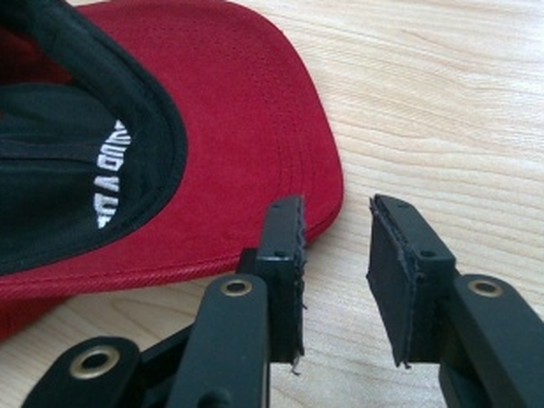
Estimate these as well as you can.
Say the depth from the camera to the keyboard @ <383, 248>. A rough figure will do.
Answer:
not visible
